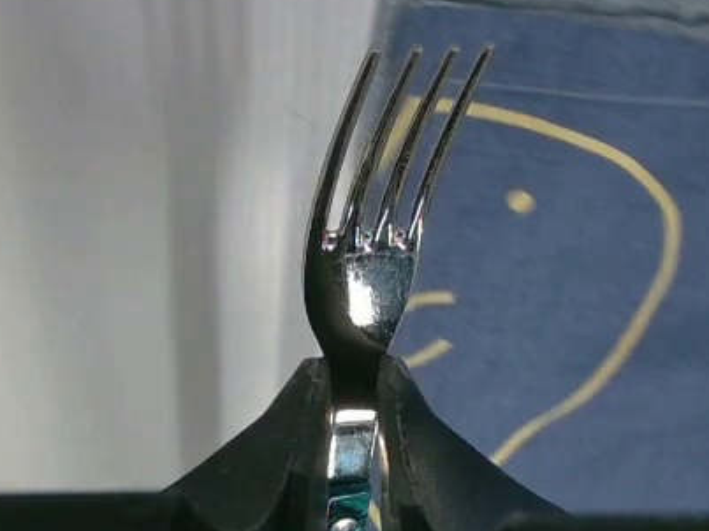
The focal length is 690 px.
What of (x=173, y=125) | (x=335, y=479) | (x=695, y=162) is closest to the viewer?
(x=335, y=479)

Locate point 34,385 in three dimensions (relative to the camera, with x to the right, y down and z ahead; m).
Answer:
(-0.103, 0.039, 0.217)

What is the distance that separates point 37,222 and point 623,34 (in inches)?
6.72

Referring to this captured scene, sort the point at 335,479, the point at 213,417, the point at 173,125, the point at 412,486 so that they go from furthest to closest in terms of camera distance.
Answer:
1. the point at 213,417
2. the point at 173,125
3. the point at 335,479
4. the point at 412,486

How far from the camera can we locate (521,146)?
199 millimetres

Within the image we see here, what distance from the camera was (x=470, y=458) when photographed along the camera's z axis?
0.292 feet

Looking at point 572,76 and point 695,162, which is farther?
point 695,162

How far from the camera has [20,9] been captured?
0.168m

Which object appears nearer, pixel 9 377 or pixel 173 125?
pixel 173 125

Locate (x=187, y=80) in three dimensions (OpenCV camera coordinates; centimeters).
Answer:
(-4.4, -4.9, 18.1)

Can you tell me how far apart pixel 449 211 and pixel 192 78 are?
0.082 metres

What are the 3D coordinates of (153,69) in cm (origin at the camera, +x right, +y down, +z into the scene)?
(-5.2, -5.1, 17.9)

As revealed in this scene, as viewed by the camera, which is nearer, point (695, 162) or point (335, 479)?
point (335, 479)

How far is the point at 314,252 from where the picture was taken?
13.1 centimetres

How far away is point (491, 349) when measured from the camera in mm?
235

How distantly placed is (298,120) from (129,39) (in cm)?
4.8

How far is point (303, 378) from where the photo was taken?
12.7cm

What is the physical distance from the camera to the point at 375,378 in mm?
135

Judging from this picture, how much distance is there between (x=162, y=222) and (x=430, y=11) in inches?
3.69

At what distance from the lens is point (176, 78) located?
7.10 inches

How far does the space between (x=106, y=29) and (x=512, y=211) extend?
124 millimetres

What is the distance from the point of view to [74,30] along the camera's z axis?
0.563 feet

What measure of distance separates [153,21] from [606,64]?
12.1 centimetres
